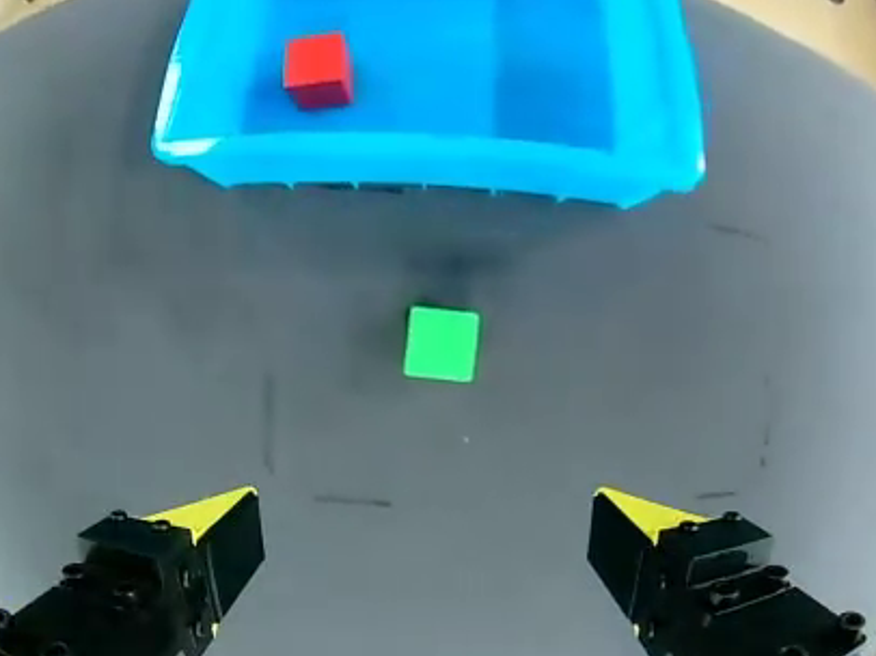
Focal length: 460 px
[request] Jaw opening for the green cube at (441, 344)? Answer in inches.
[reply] ~1.2 inches
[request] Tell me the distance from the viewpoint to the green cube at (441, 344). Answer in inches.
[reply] ~7.7 inches
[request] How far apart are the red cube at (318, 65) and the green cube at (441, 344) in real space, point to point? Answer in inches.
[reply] ~5.7 inches
